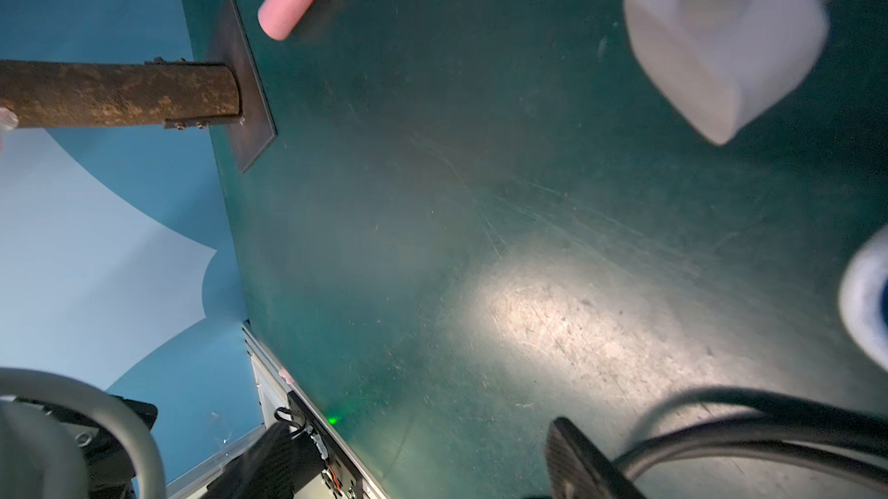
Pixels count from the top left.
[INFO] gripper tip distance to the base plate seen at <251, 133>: 0.400 m
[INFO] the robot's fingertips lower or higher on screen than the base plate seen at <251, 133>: lower
